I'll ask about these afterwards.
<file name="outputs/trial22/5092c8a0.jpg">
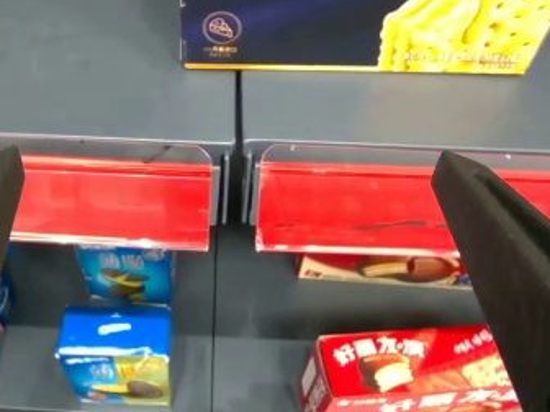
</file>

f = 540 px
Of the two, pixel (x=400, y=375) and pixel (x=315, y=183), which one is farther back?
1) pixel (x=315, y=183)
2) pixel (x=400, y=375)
2

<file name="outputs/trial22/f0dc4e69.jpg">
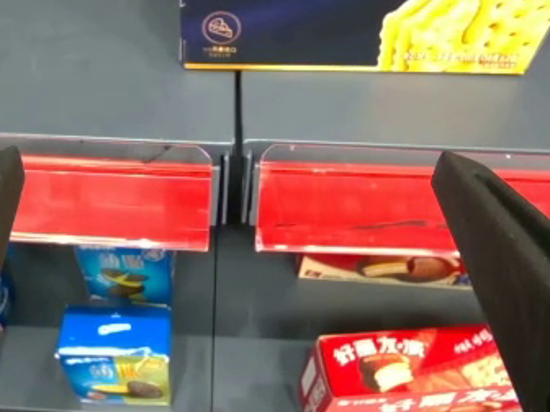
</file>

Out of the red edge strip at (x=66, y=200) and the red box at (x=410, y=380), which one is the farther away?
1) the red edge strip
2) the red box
2

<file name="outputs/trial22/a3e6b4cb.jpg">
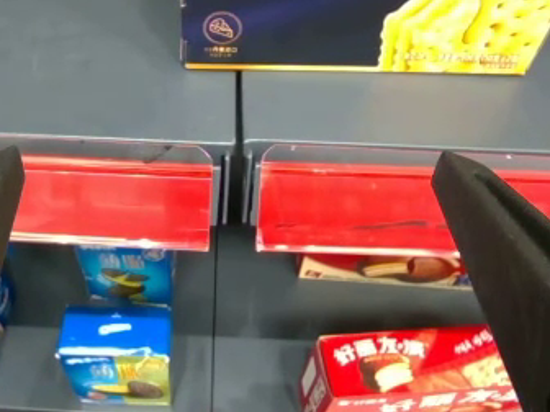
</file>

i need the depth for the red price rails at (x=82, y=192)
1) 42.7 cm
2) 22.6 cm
2

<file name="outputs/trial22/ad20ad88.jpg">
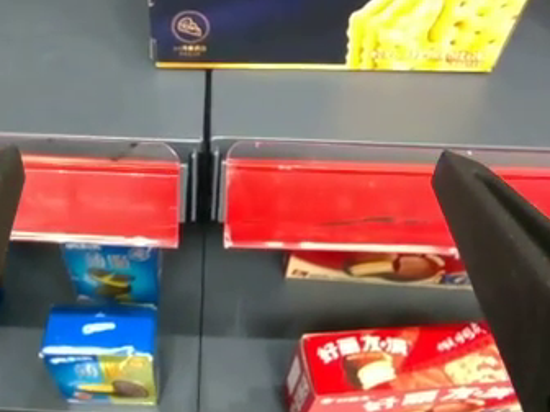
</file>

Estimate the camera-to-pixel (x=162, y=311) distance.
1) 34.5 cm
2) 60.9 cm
2

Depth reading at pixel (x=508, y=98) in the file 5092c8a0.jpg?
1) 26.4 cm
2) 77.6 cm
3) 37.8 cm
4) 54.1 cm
1

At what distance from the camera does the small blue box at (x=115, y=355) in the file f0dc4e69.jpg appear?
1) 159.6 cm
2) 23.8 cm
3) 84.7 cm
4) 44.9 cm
4

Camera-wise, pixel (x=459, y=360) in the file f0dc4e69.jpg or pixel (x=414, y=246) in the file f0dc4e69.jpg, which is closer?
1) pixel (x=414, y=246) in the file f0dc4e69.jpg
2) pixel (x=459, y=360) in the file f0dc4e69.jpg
1

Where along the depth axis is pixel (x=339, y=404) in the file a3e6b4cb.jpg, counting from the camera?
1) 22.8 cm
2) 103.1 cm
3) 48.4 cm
3

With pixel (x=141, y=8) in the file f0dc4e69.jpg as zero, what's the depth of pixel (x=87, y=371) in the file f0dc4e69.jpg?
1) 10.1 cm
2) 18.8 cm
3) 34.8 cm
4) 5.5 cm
2

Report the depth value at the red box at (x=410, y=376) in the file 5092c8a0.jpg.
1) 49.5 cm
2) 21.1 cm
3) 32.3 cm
1

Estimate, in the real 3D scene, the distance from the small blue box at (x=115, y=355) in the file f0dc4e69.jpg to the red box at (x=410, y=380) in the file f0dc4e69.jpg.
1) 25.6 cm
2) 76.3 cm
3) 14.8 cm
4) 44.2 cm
1

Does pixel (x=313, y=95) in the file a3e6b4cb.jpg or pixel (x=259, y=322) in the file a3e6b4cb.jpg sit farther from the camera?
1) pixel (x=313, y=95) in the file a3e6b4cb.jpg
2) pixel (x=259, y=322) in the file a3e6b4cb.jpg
2

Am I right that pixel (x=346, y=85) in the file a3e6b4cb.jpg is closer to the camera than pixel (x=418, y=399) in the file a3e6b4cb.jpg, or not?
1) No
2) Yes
2

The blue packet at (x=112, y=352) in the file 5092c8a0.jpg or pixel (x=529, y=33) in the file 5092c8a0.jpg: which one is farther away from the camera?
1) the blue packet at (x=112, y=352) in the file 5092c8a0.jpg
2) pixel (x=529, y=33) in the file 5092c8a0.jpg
1

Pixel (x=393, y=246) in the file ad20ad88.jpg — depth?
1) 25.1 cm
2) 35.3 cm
1

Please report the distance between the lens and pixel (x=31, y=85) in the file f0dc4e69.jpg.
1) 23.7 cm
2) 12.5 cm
1

